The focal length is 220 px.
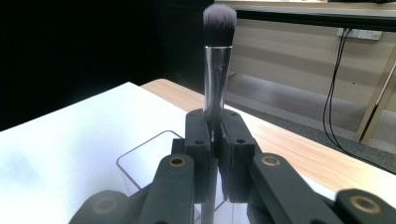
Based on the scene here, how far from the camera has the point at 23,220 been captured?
24.6 cm

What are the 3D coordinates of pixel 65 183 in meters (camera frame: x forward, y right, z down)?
(0.290, -0.183, 0.099)

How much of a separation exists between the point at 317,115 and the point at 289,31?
0.634 meters

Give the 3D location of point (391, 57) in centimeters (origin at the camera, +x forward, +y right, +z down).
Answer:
(102.9, 90.3, -25.6)

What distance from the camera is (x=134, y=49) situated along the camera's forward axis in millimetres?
1260

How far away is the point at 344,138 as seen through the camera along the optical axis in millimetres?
1337

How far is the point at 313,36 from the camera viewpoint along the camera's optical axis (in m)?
1.190

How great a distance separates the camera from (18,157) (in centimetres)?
33.9

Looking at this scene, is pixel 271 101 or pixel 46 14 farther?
pixel 271 101

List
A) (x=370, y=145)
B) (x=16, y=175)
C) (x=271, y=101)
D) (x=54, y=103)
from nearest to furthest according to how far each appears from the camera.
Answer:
(x=16, y=175)
(x=54, y=103)
(x=370, y=145)
(x=271, y=101)

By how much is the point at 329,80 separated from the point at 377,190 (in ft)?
3.648

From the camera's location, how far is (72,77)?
1.040 metres

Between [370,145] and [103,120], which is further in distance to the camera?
[370,145]

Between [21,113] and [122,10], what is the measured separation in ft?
2.290

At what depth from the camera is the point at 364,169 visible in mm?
310

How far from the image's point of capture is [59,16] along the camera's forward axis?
3.073 feet

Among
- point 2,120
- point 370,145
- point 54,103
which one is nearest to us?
point 2,120

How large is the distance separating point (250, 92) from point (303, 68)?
58.6cm

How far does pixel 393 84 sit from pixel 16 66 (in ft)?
5.662

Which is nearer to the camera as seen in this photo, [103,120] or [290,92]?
[103,120]

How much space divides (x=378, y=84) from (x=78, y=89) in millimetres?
1517

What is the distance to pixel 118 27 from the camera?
1.149 m

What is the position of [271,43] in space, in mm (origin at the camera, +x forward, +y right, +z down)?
(1370, 459, -431)
